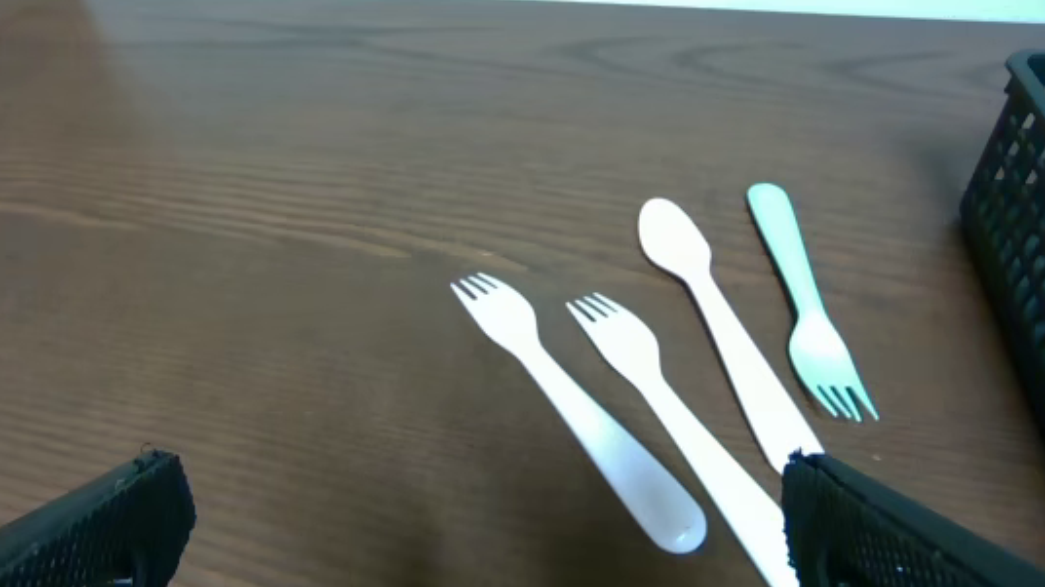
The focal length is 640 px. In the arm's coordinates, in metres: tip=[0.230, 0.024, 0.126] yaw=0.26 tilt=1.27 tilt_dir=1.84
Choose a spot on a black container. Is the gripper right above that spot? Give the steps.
Black container: at (1030, 197)
Spot straight below the gripper: below the picture
Gap right in the picture ≈ 0.244 m
Gap up in the picture ≈ 0.178 m
Picture right, in the arm's axes = (cos(yaw), sin(yaw)) = (cos(0.26), sin(0.26)) = (0.966, 0.257)
Picture up, in the arm's axes = (-sin(yaw), cos(yaw)) = (-0.257, 0.966)
Move = gap right × picture right + gap up × picture up = 0.244 × (0.966, 0.257) + 0.178 × (-0.257, 0.966) = (0.190, 0.235) m
New position = tip + move = (0.230, 0.024) + (0.190, 0.235) = (0.420, 0.259) m
Length of the move = √(0.190² + 0.235²) = 0.302 m
Lined up (within 0.02 m)? 0.302 ≥ 0.02, so no
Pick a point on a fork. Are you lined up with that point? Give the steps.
Fork: at (657, 500)
Spot straight below the gripper: below the picture
Gap right in the picture ≈ 0.066 m
Gap up in the picture ≈ 0.065 m
Picture right, in the arm's axes = (cos(yaw), sin(yaw)) = (cos(0.26), sin(0.26)) = (0.966, 0.257)
Picture up, in the arm's axes = (-sin(yaw), cos(yaw)) = (-0.257, 0.966)
Move = gap right × picture right + gap up × picture up = 0.066 × (0.966, 0.257) + 0.065 × (-0.257, 0.966) = (0.047, 0.080) m
New position = tip + move = (0.230, 0.024) + (0.047, 0.080) = (0.277, 0.104) m
Length of the move = √(0.047² + 0.080²) = 0.093 m
Lined up (within 0.02 m)? 0.093 ≥ 0.02, so no
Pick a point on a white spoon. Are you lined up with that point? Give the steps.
White spoon: at (675, 244)
Spot straight below the gripper: below the picture
Gap right in the picture ≈ 0.101 m
Gap up in the picture ≈ 0.202 m
Picture right, in the arm's axes = (cos(yaw), sin(yaw)) = (cos(0.26), sin(0.26)) = (0.966, 0.257)
Picture up, in the arm's axes = (-sin(yaw), cos(yaw)) = (-0.257, 0.966)
Move = gap right × picture right + gap up × picture up = 0.101 × (0.966, 0.257) + 0.202 × (-0.257, 0.966) = (0.046, 0.221) m
New position = tip + move = (0.230, 0.024) + (0.046, 0.221) = (0.276, 0.245) m
Length of the move = √(0.046² + 0.221²) = 0.226 m
Lined up (within 0.02 m)? 0.226 ≥ 0.02, so no
